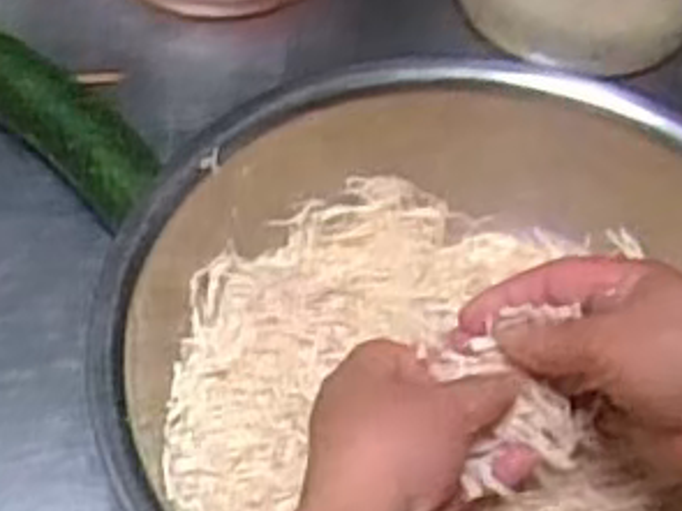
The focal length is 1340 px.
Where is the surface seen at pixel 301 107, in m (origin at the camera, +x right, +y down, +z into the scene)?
(-0.019, -0.073, 0.663)

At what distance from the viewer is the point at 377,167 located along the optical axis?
0.70 meters

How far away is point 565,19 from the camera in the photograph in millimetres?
841

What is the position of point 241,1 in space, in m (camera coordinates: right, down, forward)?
(-0.063, -0.162, 0.847)

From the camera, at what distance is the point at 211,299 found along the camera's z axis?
2.176ft

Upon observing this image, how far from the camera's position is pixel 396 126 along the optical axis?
68.8 cm

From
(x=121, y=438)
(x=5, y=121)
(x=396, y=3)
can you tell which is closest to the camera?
(x=121, y=438)

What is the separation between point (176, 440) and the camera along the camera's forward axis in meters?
0.63

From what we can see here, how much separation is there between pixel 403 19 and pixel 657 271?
41.4 cm

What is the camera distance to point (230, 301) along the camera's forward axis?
664 mm

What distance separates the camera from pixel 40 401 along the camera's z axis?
2.209 feet

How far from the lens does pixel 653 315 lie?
0.52m

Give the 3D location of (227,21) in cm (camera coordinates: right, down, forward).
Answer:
(-7.2, -15.0, 85.4)

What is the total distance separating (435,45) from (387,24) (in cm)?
3.8

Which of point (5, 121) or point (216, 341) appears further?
point (5, 121)

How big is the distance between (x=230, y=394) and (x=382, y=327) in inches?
3.33

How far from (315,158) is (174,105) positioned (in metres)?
0.15

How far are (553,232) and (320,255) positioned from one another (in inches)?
4.88

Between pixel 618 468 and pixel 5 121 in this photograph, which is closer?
pixel 618 468

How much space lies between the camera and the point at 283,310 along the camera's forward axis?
26.12 inches

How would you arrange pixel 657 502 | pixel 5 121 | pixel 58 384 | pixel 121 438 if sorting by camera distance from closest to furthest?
pixel 121 438 → pixel 657 502 → pixel 58 384 → pixel 5 121

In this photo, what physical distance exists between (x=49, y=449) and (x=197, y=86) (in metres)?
0.28

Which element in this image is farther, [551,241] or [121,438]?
[551,241]
